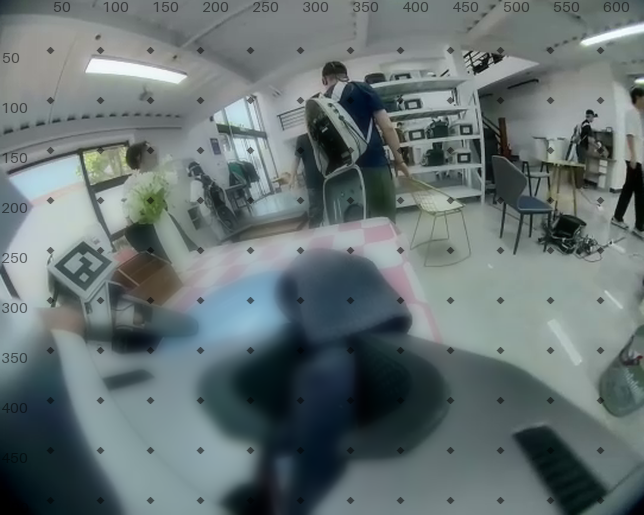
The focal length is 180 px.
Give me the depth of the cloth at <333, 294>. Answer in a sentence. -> The cloth at <333, 294> sits about 9 centimetres away.
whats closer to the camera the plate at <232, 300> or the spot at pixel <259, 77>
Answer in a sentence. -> The nearer one is the plate at <232, 300>.
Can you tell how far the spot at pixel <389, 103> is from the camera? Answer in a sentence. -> The camera is 179 centimetres from the spot at pixel <389, 103>.
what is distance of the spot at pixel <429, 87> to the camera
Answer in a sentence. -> That's 165 centimetres.
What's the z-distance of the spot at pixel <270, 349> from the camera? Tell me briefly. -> 7 centimetres.
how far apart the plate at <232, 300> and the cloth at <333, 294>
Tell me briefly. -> Somewhere around 22 centimetres.
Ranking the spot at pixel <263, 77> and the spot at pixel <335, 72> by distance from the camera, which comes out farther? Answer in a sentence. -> The spot at pixel <263, 77> is deeper.
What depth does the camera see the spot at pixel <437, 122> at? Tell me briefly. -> Somewhere near 179 centimetres.
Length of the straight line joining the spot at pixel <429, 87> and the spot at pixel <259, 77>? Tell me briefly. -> Best guess: 278 centimetres.
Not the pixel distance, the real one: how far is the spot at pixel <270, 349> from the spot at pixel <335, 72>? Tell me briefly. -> Close to 139 centimetres.
